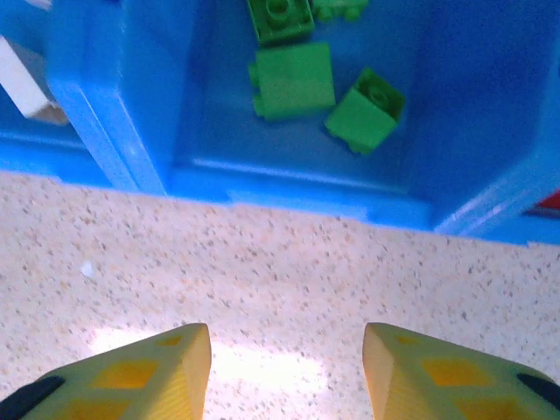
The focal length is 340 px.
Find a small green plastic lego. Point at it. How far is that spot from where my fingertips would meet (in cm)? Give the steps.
Where the fingertips would meet: pixel (286, 340), depth ≈ 9.3 cm
Small green plastic lego: pixel (368, 113), depth ≈ 18.8 cm
Ahead = object depth − fingertip depth = 18.8 − 9.3 = 9.5 cm
Right of the fingertips ≈ 4.7 cm
Down from the fingertips ≈ -9.0 cm
Straight-line distance = √(ahead² + right² + down²) = √(9.5² + 4.7² + (-9.0)²) = 13.9 cm
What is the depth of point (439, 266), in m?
0.228
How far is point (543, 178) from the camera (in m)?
0.118
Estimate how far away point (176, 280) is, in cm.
22.5
